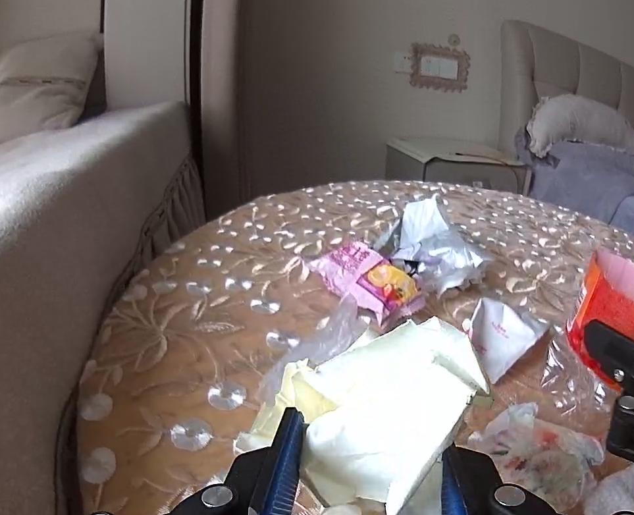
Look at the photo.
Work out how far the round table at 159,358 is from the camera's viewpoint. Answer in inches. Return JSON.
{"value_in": 10.3}
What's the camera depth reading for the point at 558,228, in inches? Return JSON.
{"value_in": 19.9}
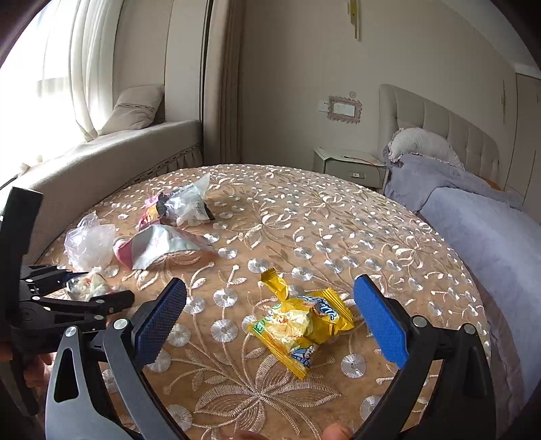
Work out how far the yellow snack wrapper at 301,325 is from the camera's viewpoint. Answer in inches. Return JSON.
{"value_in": 5.5}
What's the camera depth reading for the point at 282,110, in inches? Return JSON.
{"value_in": 53.8}
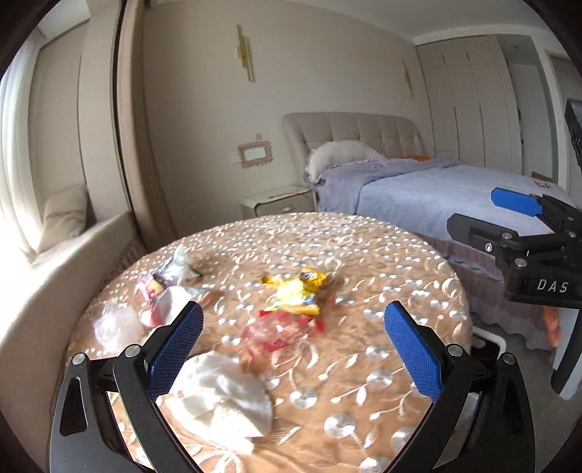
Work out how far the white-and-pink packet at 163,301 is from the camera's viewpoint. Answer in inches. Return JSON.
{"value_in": 11.4}
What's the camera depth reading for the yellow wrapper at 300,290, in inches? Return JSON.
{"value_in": 10.8}
